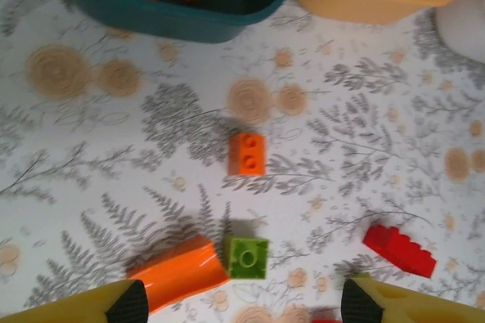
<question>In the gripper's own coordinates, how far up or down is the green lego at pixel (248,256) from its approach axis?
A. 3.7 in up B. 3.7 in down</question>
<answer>B</answer>
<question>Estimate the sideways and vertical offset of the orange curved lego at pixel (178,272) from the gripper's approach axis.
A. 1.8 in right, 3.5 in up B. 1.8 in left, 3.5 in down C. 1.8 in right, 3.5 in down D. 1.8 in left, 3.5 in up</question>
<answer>B</answer>
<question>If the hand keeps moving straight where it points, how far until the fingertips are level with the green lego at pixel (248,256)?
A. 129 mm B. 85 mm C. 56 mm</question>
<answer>A</answer>
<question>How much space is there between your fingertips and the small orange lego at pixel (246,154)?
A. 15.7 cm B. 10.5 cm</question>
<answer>A</answer>
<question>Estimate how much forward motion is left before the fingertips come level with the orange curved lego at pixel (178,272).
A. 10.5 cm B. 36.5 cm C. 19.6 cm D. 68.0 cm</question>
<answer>A</answer>
